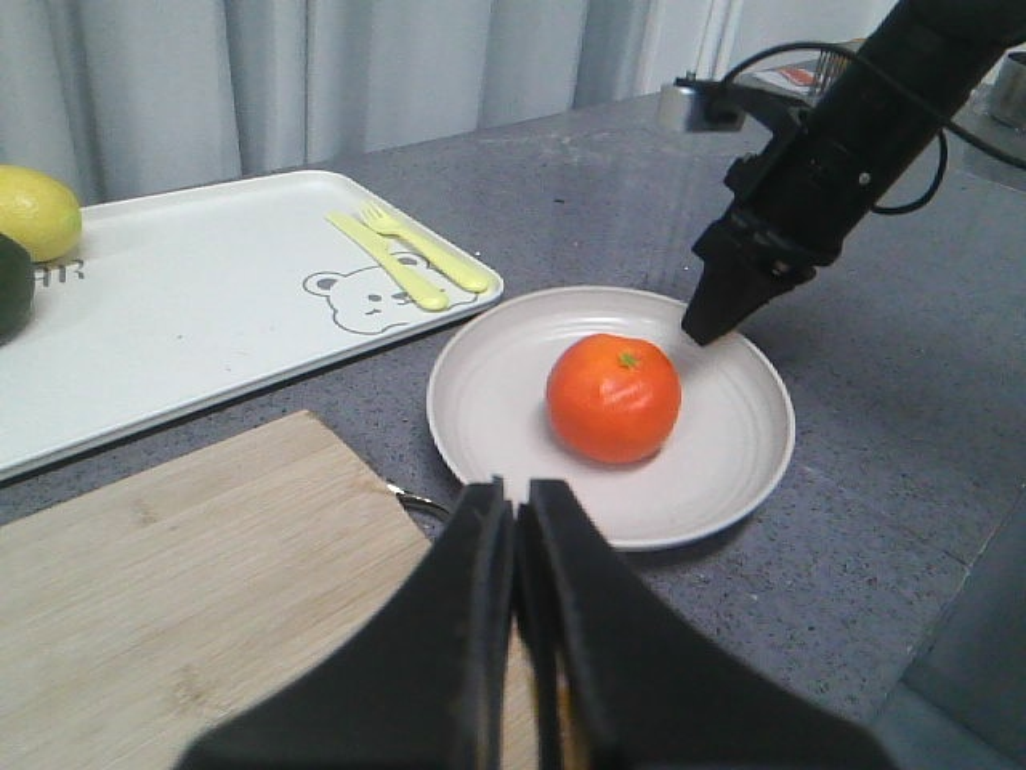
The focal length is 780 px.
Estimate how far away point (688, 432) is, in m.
0.46
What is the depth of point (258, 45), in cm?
69.4
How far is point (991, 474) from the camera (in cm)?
47.4
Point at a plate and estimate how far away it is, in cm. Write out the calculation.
Pixel: (725, 457)
Opposite edges: (450, 340), (778, 479)
Size in the image = √((778 − 450)² + (479 − 340)²) = 356 px
Actual size ≈ 19.8 cm
Depth = focal length × actual size / size in the image = 780 × 19.8 / 356 = 43.4 cm
